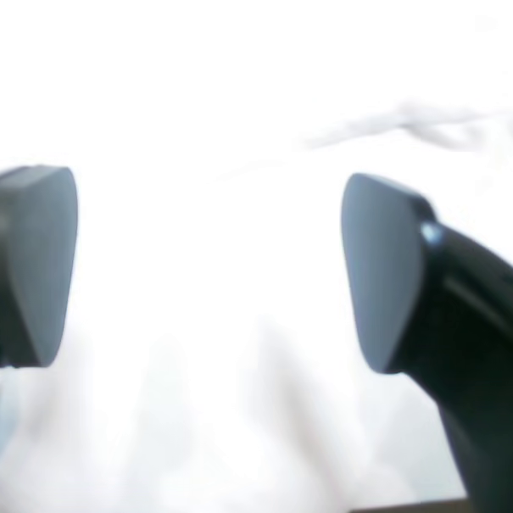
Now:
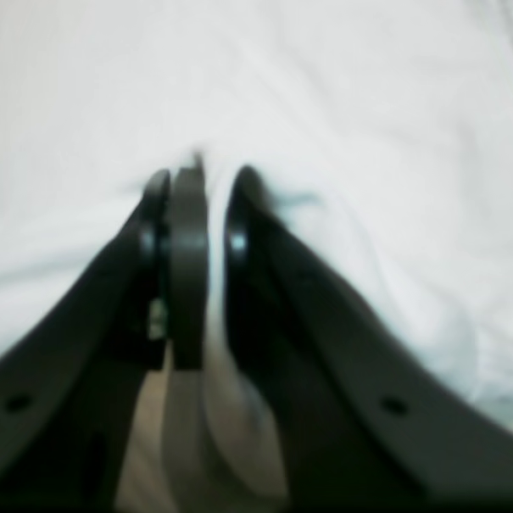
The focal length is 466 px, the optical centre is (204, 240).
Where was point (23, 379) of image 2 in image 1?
on the gripper
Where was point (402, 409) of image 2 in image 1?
on the gripper
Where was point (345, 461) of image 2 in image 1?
on the gripper
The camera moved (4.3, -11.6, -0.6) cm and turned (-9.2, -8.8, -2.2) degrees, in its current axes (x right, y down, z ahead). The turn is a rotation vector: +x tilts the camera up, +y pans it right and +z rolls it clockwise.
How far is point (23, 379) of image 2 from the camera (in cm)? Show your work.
Same point in image 1: it moves with the camera, so can't triangulate
Depth ≈ 6.2 cm
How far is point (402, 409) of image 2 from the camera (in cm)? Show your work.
Same point in image 1: it moves with the camera, so can't triangulate
Depth ≈ 5.8 cm
